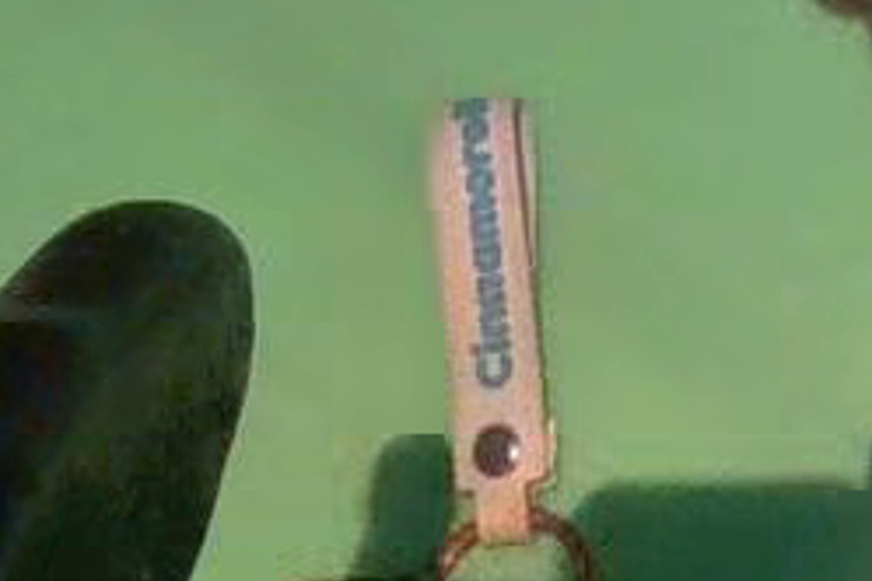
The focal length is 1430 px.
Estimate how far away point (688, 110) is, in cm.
24.1
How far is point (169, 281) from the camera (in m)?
0.092
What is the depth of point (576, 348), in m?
0.224
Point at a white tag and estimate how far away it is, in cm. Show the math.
Position in the image: (481, 152)
Edge pixels: (445, 324), (535, 317)
Size in pixels = √((535 - 445)² + (324 - 317)²) = 90 px
Physical size ≈ 1.5 cm
Distance from the camera = focal length × physical size / size in pixels = 1430 × 1.5 / 90 = 23.8 cm
